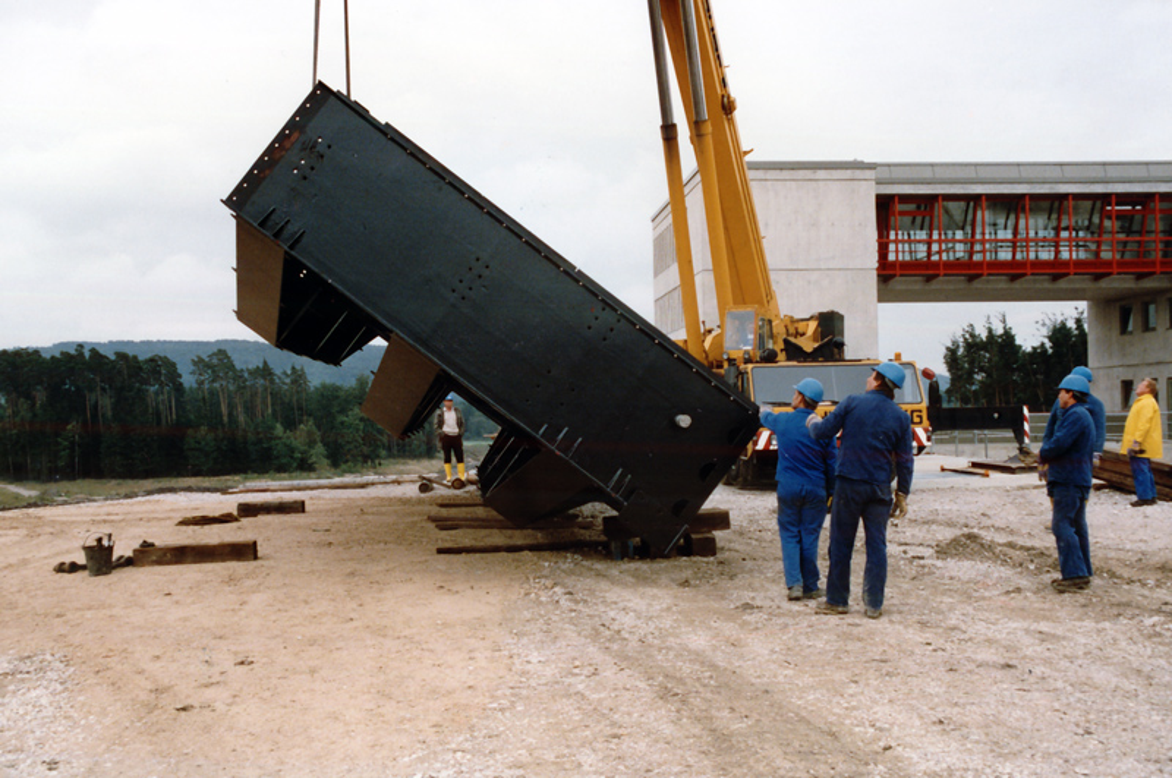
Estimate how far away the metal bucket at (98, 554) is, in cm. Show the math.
Edge pixels: (98, 532), (98, 575)
True size: about 36.0 cm
Size in the image = 575 - 532 = 43 px
Focal length: about 860 px
Distance from the camera = focal length * true size / size in the image = 860 * 36.0 / 43 = 720.0 cm
